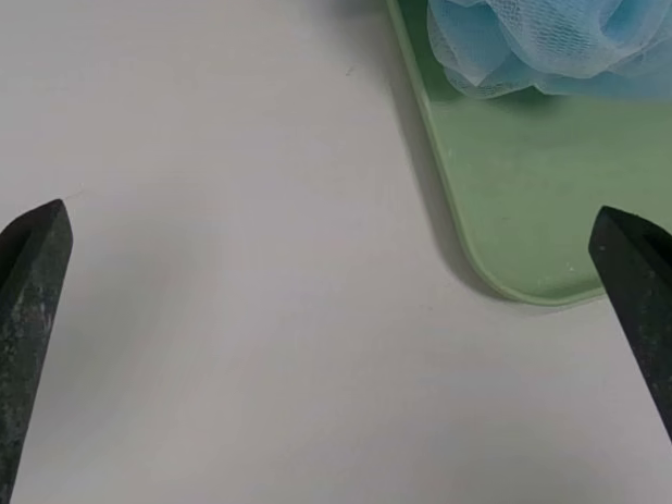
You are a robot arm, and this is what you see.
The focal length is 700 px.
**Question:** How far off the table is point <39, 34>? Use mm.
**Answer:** Measured up from the table, point <39, 34> is at 0mm.

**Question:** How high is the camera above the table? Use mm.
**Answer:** The lens's height over the table is 283mm.

